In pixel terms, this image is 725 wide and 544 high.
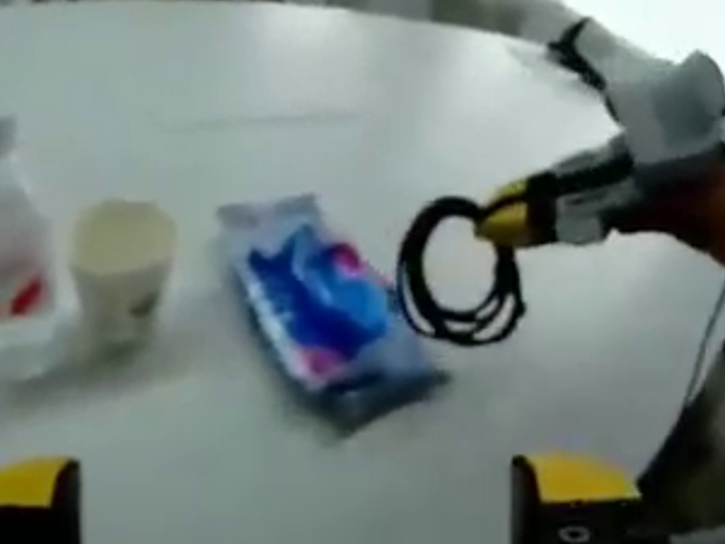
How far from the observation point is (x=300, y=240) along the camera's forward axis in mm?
383

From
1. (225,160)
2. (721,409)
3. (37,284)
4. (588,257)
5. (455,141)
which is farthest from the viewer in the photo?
(721,409)

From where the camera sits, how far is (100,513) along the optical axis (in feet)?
0.754

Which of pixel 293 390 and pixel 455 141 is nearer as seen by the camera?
pixel 293 390

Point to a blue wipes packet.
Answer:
(322, 308)

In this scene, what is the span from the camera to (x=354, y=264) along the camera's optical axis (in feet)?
1.343

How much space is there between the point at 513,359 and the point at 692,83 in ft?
0.885

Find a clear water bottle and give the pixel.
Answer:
[1, 252]

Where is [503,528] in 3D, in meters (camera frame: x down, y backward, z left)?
(0.169, -0.302, -0.098)

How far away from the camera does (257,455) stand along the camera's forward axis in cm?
29.3

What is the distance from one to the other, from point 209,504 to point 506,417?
228 mm

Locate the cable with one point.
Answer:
(453, 269)

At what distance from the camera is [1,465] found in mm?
223

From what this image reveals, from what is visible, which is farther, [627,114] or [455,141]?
[455,141]

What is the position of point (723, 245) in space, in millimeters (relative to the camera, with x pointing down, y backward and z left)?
(-12, -267, -232)

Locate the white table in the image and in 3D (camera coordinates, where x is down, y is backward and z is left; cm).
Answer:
[233,119], at (-18.8, -60.0, 15.8)

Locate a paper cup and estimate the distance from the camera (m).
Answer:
(124, 269), 0.261 m

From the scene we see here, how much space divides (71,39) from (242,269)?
2.030ft

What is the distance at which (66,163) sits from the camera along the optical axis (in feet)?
1.442

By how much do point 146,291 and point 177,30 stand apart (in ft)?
2.362

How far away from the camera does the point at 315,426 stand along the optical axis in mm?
322

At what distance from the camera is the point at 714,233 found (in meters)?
0.269
